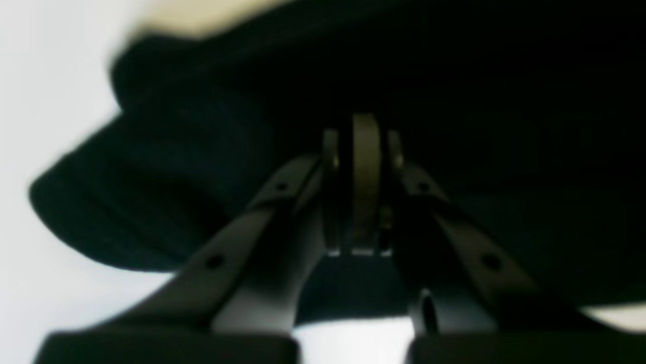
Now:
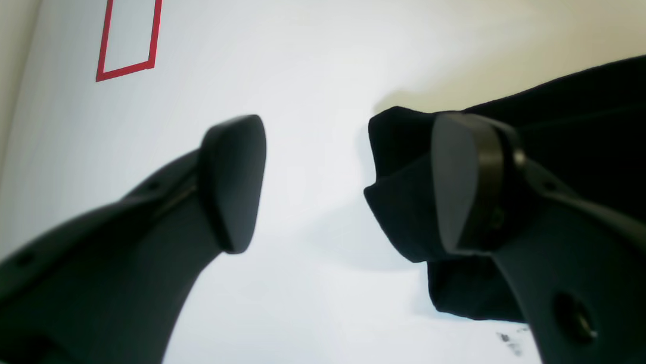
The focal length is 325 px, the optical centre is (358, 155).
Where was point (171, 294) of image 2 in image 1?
on the gripper
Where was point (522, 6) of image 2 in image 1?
out of view
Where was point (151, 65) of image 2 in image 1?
out of view
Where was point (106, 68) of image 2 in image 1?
out of view
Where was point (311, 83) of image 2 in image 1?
out of view
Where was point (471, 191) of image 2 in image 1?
on the gripper
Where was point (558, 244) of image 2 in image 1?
on the gripper
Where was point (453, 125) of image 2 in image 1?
on the gripper
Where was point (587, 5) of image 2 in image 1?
out of view
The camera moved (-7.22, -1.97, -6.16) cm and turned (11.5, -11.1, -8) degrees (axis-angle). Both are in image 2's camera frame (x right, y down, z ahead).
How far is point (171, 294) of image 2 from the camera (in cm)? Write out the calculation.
In image 1: it moves with the camera, so can't triangulate
Estimated depth ≈ 7.4 cm
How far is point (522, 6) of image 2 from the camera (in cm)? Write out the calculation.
In image 1: out of view, so can't triangulate
Estimated depth ≈ 22.9 cm
